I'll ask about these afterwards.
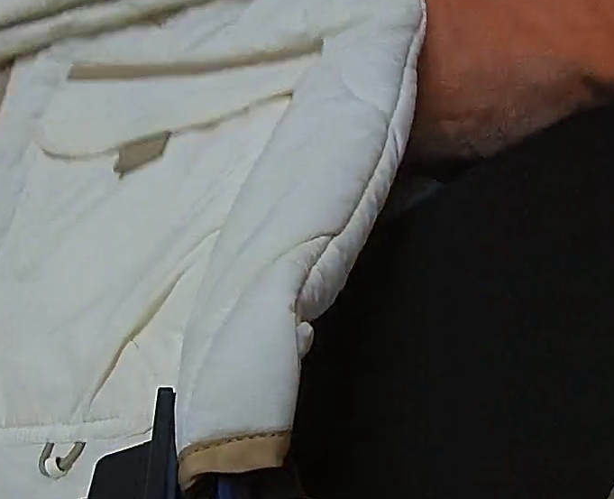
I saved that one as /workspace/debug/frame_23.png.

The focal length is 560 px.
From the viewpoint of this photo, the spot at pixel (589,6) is 25.9 centimetres away.
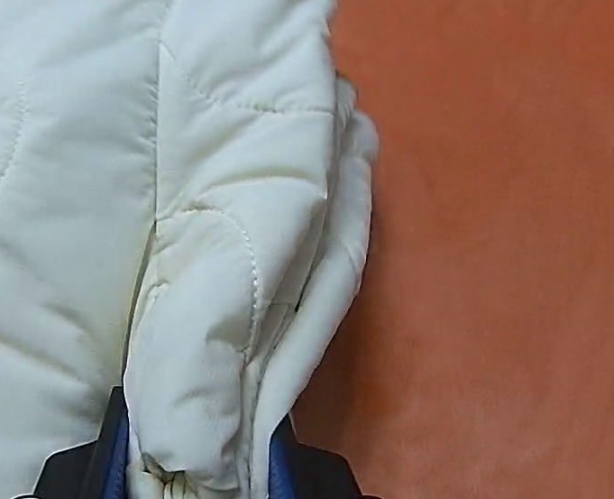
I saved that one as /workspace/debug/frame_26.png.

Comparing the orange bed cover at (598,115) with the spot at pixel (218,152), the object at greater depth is the orange bed cover at (598,115).
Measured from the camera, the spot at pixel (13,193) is 11.3 centimetres away.
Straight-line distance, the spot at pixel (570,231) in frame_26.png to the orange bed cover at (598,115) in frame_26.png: 9.7 centimetres.
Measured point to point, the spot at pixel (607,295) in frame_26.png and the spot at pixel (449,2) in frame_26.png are 23.3 centimetres apart.
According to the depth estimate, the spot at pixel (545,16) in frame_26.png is 35.6 centimetres from the camera.
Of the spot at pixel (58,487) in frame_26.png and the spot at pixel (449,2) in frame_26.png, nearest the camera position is the spot at pixel (58,487) in frame_26.png.
